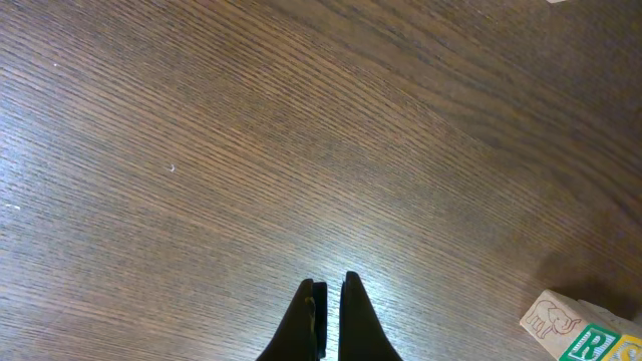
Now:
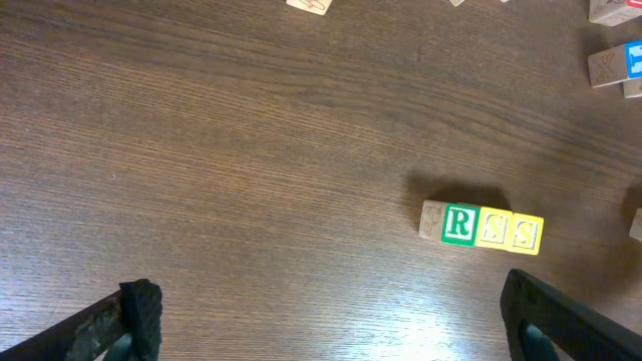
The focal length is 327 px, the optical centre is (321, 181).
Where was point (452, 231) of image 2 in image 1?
[578, 352]
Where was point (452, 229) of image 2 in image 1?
[579, 350]
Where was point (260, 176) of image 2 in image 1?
[366, 215]
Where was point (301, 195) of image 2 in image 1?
[406, 248]
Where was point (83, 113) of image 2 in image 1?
[146, 62]
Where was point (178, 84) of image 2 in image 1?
[300, 54]
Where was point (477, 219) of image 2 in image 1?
[613, 345]
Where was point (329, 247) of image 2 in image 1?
[412, 312]
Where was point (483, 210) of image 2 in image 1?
[624, 337]
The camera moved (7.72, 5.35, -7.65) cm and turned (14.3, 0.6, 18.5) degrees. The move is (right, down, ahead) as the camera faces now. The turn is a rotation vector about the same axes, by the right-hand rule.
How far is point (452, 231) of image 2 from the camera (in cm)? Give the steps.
Match in image 1: (578, 352)
Lens distortion: small
Corrected for the turn = (578, 352) rotated by (-14.3, -0.6, -18.5) degrees = (669, 358)
Disparity in x = 669 − 452 = 217 px
Pixels from centre = 669 − 321 = 348 px
Depth = (focal length × move right − pixels from centre × move ahead) / disparity = (327 × 7.72 − 348 × (-7.65)) / 217 = (2524.44 − (-2662.2)) / 217 = 5186.64 / 217 = 23.9 cm
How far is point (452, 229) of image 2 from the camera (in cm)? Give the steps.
Match in image 1: (579, 350)
Lens distortion: small
Corrected for the turn = (579, 350) rotated by (-14.3, -0.6, -18.5) degrees = (669, 356)
Disparity in x = 669 − 452 = 217 px
Pixels from centre = 669 − 321 = 348 px
Depth = (focal length × move right − pixels from centre × move ahead) / disparity = (327 × 7.72 − 348 × (-7.65)) / 217 = (2524.44 − (-2662.2)) / 217 = 5186.64 / 217 = 23.9 cm
